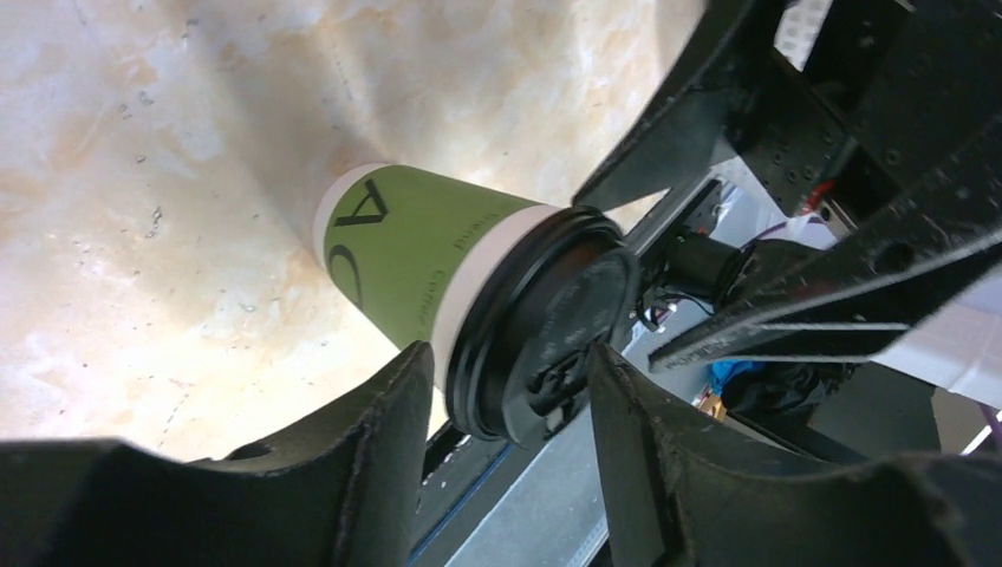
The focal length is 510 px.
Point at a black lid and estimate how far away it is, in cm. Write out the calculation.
Location: (558, 292)
Endpoints: (474, 435), (605, 219)
Apparent span = sqrt((605 - 474)^2 + (435 - 219)^2) = 253 px
Physical span ≈ 8.3 cm
Distance from the camera = focal length * physical span / apparent span = 510 * 8.3 / 253 = 16.7 cm
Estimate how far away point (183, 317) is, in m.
0.20
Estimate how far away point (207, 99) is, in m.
0.17
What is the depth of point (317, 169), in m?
0.21
